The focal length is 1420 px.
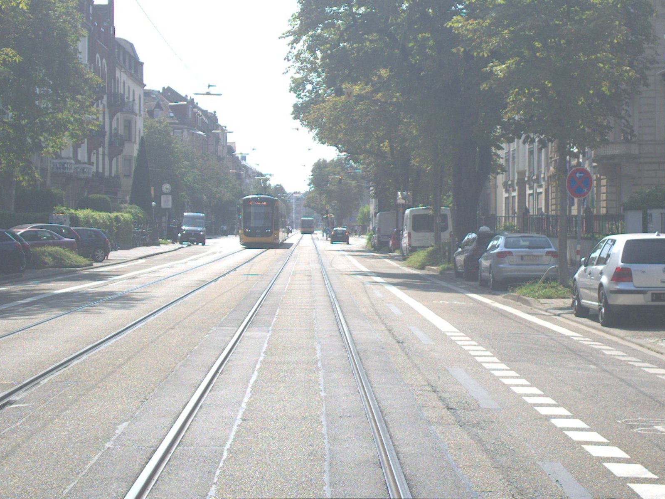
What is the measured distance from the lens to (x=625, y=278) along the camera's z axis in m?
21.6

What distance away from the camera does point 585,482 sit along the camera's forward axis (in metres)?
8.42

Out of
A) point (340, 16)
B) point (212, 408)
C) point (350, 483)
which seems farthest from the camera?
point (340, 16)

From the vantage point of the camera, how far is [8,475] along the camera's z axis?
8.41m

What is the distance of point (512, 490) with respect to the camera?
823cm

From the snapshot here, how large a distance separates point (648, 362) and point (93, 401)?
732 cm

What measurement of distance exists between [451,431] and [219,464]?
236cm

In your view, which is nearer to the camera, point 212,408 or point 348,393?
point 212,408

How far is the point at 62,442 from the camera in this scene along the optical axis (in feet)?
31.6

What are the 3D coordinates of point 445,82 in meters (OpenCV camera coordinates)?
(3.72, -5.43, 46.74)

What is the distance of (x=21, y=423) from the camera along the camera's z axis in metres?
10.6

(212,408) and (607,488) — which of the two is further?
(212,408)

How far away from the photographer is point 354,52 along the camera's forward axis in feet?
168

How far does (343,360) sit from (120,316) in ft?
25.2

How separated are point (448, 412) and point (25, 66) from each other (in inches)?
1542

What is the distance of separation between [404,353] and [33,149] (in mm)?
34544

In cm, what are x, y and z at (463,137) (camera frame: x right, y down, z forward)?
(455, -389, 4955)

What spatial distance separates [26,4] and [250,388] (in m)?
28.6

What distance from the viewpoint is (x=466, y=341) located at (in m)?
18.6

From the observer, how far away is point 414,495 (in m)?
8.00

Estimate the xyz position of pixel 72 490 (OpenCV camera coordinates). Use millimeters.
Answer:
(-1439, 1323, 7882)

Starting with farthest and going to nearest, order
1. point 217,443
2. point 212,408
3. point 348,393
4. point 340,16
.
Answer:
point 340,16, point 348,393, point 212,408, point 217,443

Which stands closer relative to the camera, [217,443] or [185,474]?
[185,474]
